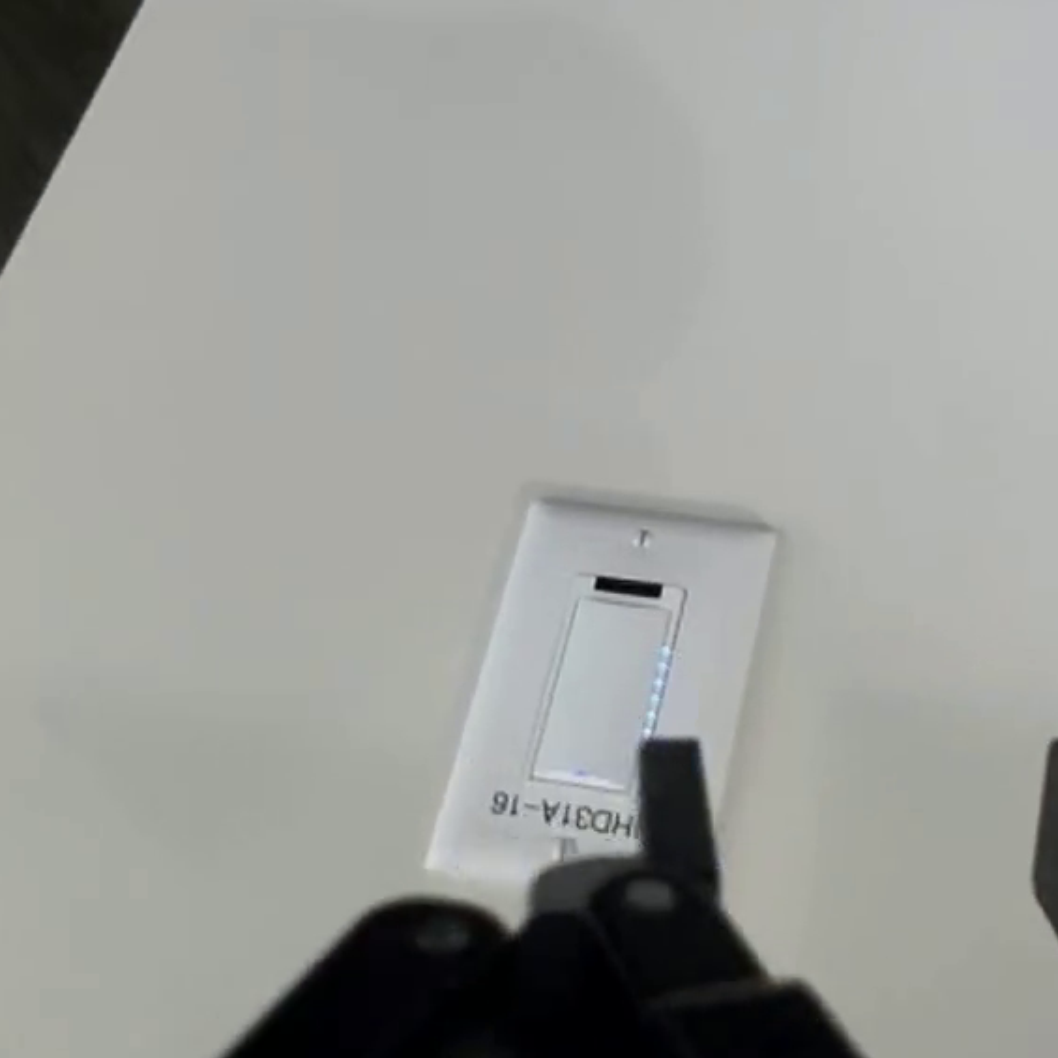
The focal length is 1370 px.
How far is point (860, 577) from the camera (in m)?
0.40
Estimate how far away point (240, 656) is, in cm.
40.9
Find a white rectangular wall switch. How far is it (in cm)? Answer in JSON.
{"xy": [637, 583], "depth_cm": 40.4}
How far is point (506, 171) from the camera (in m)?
0.48
